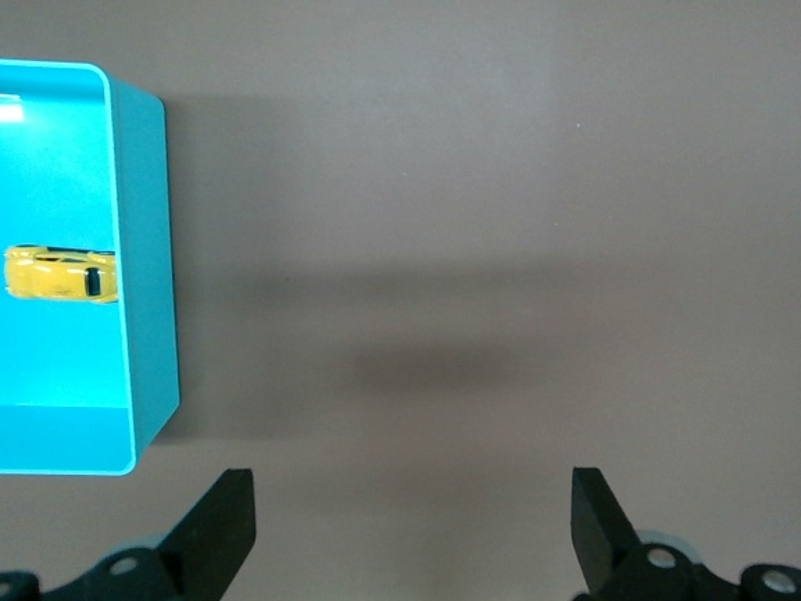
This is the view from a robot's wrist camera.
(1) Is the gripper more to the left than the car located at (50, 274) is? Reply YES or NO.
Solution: NO
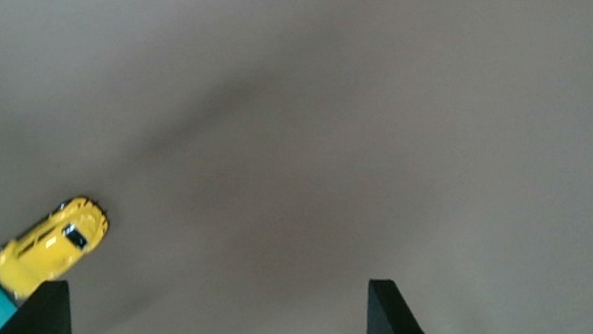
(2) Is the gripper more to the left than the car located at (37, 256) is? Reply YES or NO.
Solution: NO
